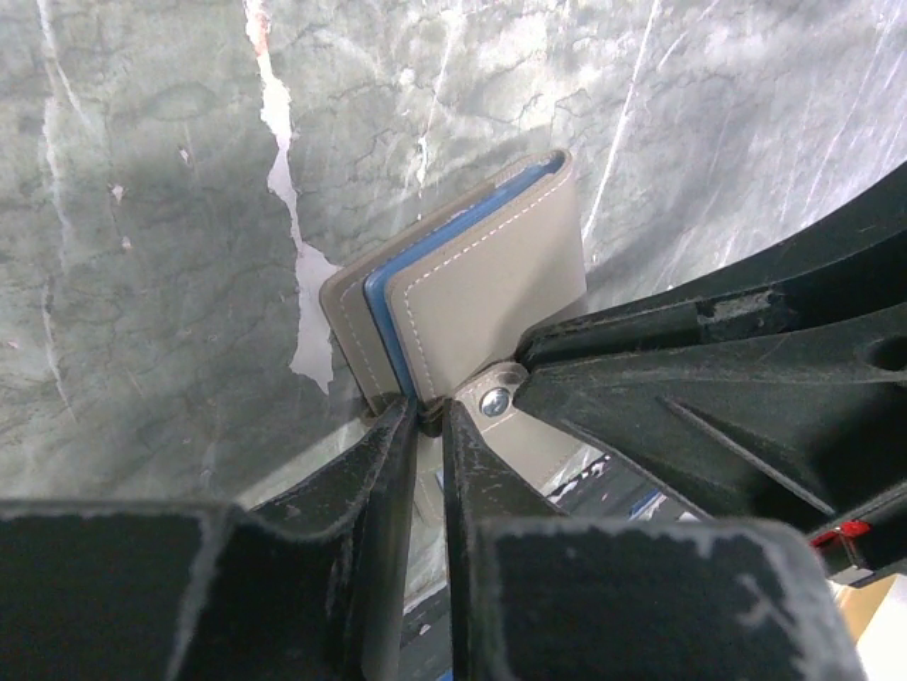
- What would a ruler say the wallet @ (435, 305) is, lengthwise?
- approximately 7.4 cm
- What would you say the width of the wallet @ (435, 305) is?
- approximately 4.4 cm
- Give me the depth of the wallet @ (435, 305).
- approximately 13.4 cm
